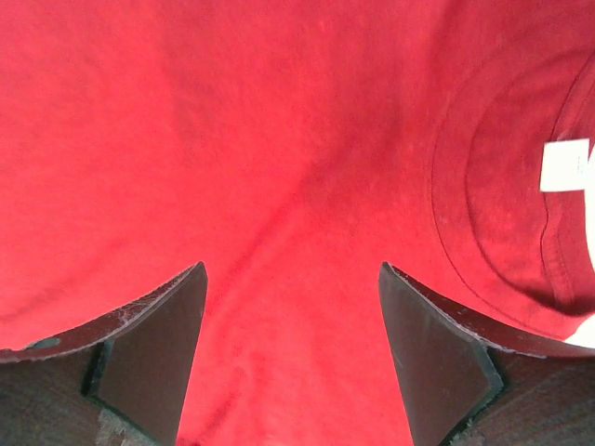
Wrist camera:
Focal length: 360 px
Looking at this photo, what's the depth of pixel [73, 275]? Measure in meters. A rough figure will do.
0.27 m.

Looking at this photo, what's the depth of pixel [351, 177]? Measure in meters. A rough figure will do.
0.22 m.

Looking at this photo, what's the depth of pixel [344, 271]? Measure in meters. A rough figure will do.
0.24 m.

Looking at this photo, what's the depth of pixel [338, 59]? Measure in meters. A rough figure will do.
0.21 m.

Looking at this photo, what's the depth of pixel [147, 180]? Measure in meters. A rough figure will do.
0.24 m.

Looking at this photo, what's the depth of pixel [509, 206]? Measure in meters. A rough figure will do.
0.22 m.

